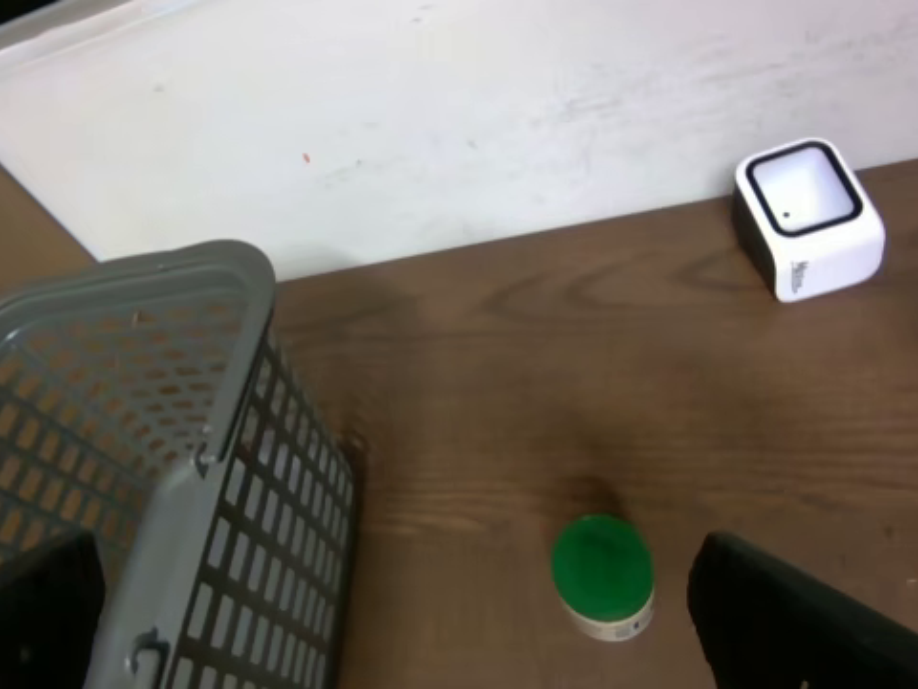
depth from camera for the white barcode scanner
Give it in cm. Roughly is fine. 53cm or so.
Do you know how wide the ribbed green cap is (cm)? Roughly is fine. I'd say 6cm.
